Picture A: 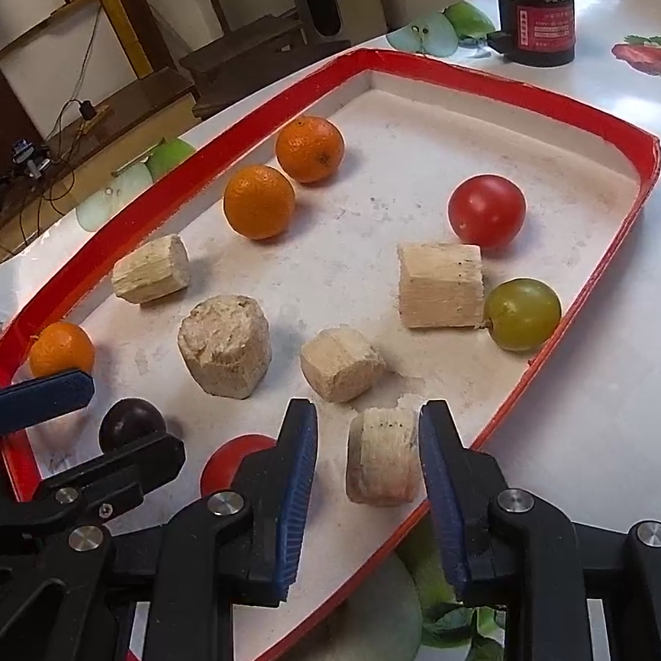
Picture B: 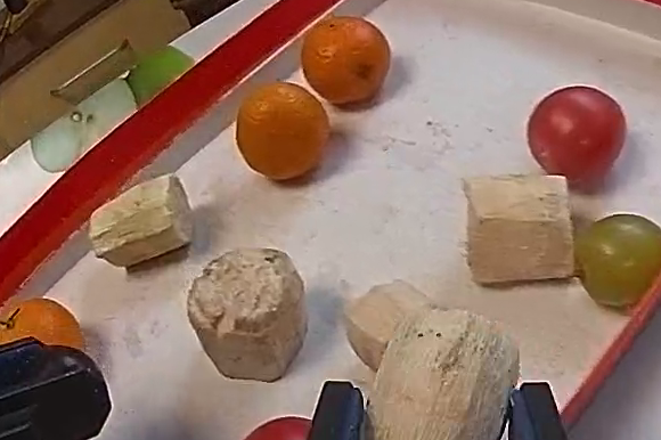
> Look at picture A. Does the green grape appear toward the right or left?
right
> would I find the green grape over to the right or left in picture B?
right
